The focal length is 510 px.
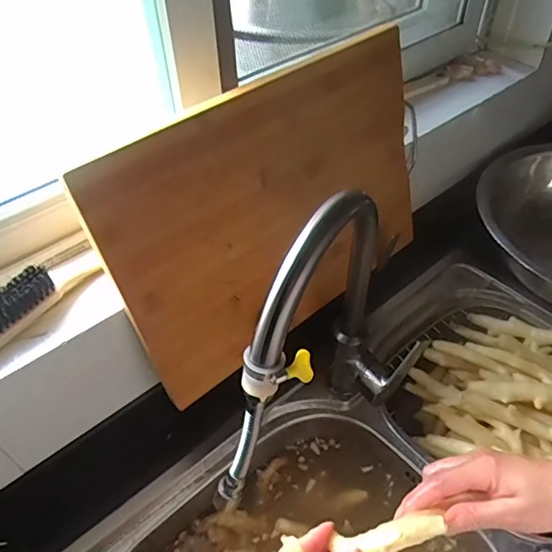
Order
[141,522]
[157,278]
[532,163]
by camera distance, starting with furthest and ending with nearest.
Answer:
[532,163]
[141,522]
[157,278]

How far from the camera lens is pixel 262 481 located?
669 mm

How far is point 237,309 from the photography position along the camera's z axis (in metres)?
0.554

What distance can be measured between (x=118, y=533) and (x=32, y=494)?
121 millimetres

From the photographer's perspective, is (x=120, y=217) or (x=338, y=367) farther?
(x=338, y=367)

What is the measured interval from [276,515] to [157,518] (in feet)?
0.496

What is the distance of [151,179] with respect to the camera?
1.458 feet

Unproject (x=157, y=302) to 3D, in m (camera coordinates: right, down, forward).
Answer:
(-0.114, 0.026, 0.491)

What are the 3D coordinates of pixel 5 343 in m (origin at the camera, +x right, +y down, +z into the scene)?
(-0.240, 0.060, 0.449)

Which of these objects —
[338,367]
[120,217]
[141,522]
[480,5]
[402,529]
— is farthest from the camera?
[480,5]

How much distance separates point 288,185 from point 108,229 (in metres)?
0.205

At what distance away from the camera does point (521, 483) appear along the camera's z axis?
1.244 ft

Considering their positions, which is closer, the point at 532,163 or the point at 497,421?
the point at 497,421

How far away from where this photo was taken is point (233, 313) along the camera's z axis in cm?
55.2

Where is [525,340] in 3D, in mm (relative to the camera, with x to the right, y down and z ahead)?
(368, 96, 748)

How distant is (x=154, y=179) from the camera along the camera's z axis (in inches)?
17.61

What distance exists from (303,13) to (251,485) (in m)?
0.744

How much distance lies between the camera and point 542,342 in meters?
0.739

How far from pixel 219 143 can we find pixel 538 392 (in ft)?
1.566

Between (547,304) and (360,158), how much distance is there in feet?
1.269

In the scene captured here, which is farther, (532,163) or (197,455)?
(532,163)

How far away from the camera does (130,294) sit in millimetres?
465

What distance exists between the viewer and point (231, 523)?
63.6 cm
